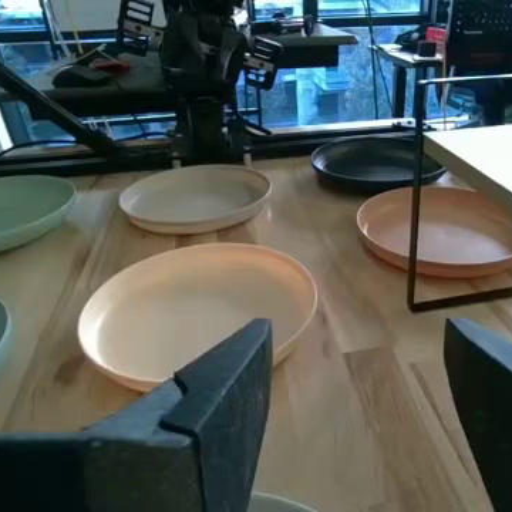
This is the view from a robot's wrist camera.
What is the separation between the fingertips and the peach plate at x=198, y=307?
My estimate: 0.311 m.
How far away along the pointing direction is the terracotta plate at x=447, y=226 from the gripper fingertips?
0.404 m or so.
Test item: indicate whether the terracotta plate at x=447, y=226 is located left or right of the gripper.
The terracotta plate at x=447, y=226? right.
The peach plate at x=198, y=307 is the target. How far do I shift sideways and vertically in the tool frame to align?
The alignment correction needed for the peach plate at x=198, y=307 in the gripper's frame is 0.117 m to the left and 0.126 m down.
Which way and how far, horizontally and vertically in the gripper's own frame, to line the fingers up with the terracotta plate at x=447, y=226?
You'd move 0.131 m to the right and 0.096 m down.
